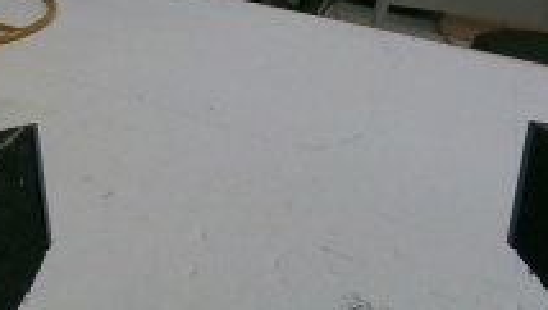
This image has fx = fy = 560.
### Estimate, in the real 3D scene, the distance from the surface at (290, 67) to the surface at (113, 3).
165 millimetres.

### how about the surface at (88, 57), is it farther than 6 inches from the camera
Yes.

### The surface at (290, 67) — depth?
344 millimetres.

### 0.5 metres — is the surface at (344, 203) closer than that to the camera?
Yes.

